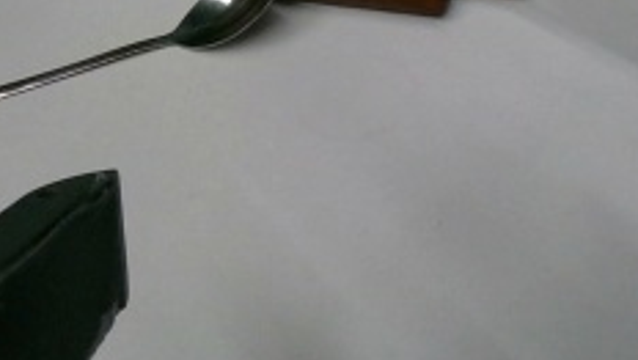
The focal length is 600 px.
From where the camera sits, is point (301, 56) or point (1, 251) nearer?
point (1, 251)

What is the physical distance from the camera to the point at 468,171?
165 millimetres

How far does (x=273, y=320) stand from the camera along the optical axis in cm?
14.9

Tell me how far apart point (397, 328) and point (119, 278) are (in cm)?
7.4

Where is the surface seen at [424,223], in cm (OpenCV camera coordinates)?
(2.8, 1.1, 15.8)

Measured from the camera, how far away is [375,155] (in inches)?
6.91

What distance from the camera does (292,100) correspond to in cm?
19.7

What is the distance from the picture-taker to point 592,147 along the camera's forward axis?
16.3 centimetres

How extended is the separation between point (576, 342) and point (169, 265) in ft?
0.340

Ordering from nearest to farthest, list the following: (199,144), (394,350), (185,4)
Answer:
(394,350)
(199,144)
(185,4)

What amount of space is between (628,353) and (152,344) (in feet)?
0.361

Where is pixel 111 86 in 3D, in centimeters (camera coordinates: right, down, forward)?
(-7.5, -3.4, 21.9)

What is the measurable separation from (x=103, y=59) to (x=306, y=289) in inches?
5.23

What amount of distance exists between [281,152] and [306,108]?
0.019 meters

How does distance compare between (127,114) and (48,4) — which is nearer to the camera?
(127,114)

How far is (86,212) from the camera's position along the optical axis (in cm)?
7.8

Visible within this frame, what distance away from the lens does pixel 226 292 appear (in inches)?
6.16

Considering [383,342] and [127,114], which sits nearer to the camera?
[383,342]

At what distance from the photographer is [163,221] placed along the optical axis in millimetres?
175

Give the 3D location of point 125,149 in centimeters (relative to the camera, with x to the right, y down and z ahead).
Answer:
(-6.3, -1.0, 19.7)

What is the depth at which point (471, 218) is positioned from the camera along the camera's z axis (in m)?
0.156

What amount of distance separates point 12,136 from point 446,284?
158 mm

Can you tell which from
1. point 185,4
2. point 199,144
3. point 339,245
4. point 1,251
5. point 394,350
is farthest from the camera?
point 185,4
